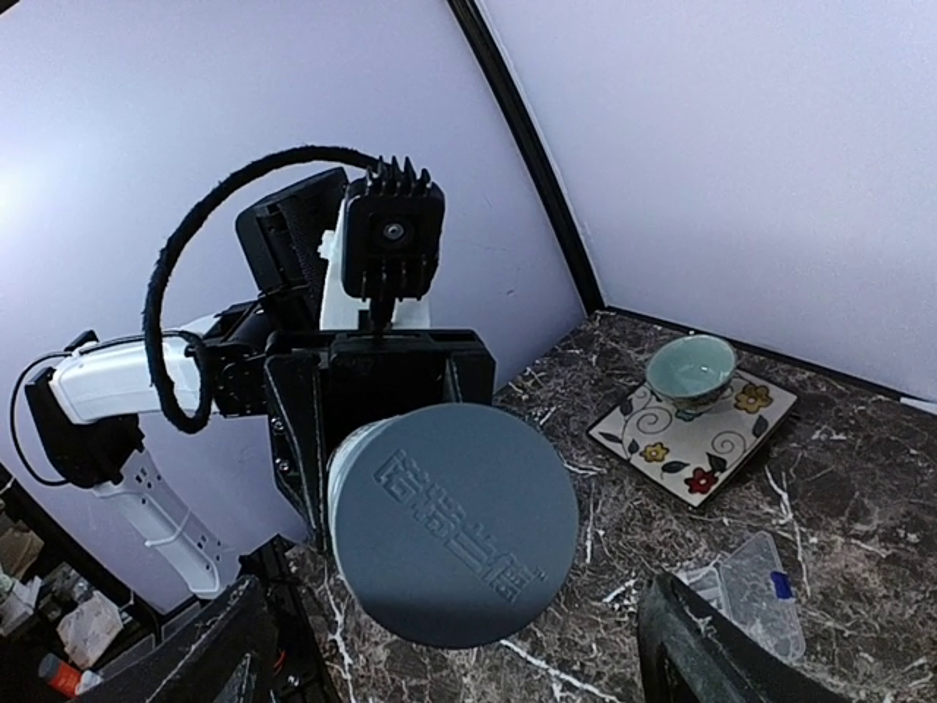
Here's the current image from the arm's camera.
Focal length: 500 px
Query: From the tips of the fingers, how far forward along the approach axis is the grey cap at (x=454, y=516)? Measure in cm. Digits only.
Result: 1.0
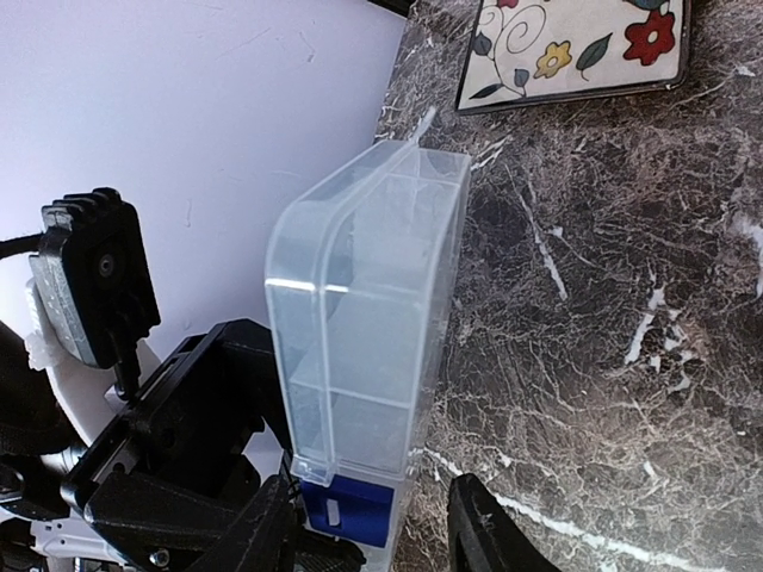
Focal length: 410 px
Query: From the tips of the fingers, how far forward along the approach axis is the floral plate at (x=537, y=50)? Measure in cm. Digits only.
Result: 23.1
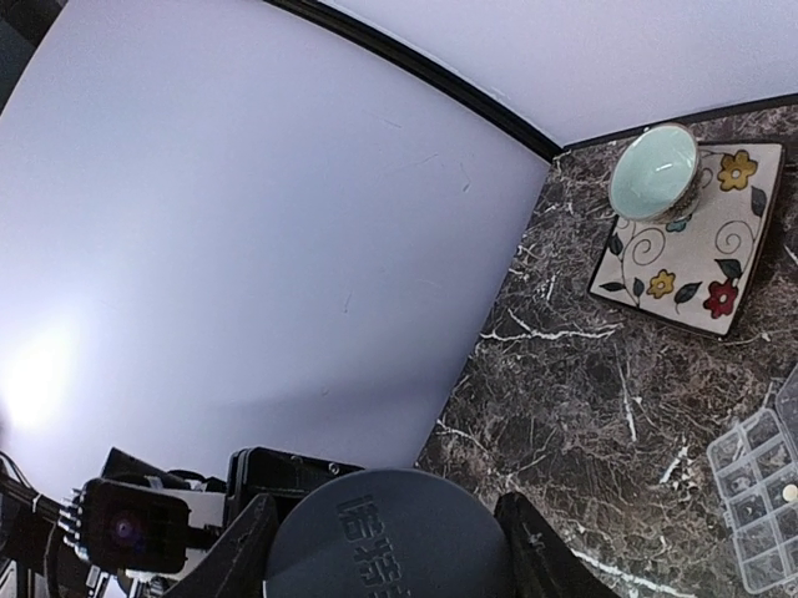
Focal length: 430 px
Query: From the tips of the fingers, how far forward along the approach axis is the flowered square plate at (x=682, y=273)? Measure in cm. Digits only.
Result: 27.3
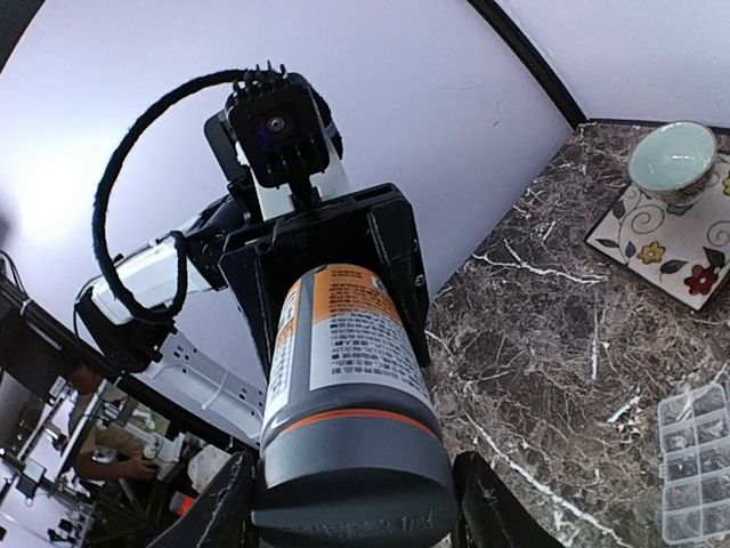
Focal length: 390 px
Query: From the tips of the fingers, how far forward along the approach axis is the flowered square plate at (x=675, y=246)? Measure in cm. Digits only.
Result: 25.4
